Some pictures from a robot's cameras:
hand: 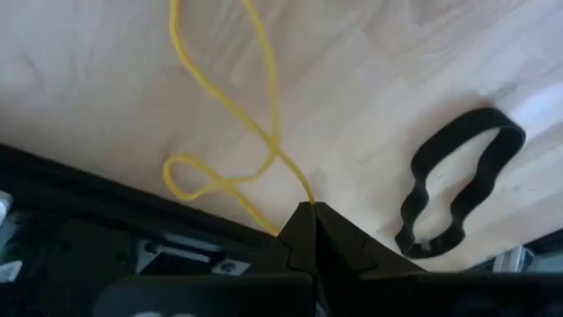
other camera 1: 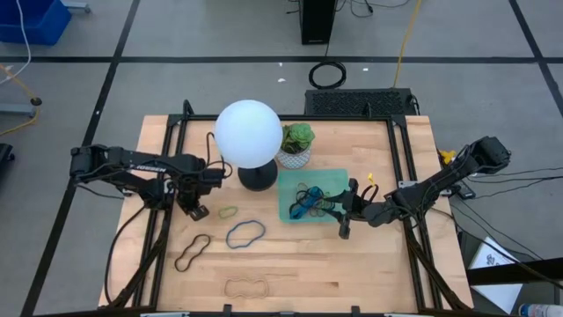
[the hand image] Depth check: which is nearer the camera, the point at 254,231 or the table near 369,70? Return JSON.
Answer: {"answer": "table near 369,70"}
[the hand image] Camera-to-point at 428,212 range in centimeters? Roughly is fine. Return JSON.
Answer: {"answer_cm": 24}
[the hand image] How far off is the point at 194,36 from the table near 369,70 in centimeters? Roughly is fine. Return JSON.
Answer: {"answer_cm": 8}
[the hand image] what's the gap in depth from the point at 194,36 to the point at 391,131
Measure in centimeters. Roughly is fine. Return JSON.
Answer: {"answer_cm": 6}
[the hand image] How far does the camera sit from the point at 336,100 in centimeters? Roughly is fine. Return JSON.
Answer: {"answer_cm": 14}
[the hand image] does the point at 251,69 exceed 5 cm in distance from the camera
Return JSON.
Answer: {"answer": true}
